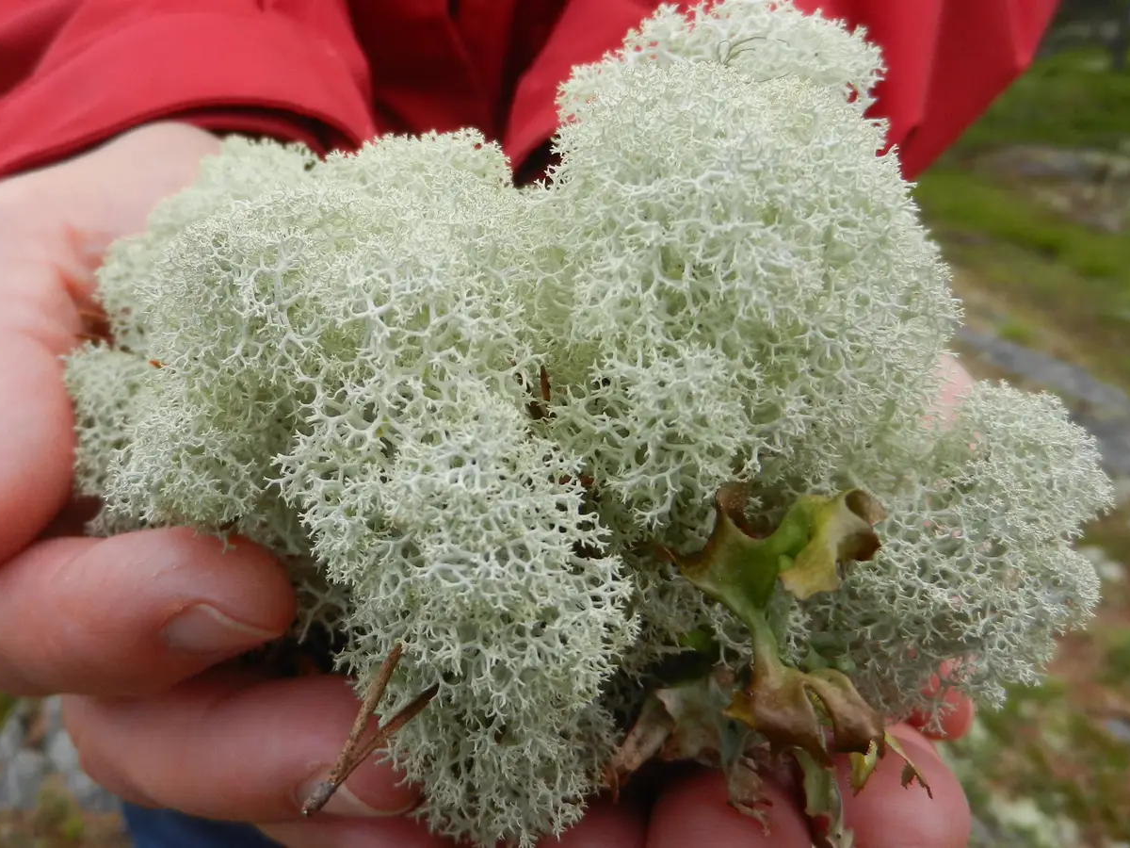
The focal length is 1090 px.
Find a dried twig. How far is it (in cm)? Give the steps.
Pixel: (359, 726)
Endpoints: (309, 815), (402, 646)
Size in the image = √((402 - 309)² + (815 - 646)²) = 193 px
True size ≈ 3.5 cm
Depth = focal length · true size / size in the image = 1090 · 3.5 / 193 = 19.8 cm
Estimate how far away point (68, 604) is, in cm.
22.0
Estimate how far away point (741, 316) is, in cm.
19.2
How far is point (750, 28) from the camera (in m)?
0.232
